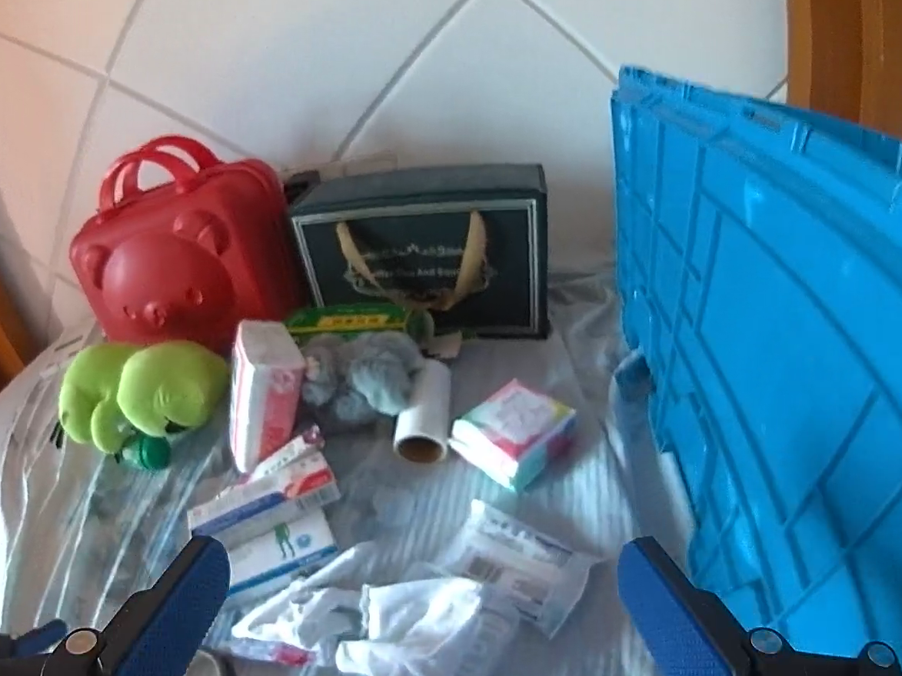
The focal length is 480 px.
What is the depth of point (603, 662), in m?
0.262
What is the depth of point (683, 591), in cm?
8.2
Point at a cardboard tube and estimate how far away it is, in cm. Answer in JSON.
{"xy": [422, 426], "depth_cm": 39.6}
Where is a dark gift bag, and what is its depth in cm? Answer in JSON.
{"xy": [452, 242], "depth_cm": 45.8}
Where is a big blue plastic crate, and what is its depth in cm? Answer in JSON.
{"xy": [802, 252], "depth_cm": 11.7}
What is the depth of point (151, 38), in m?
0.455
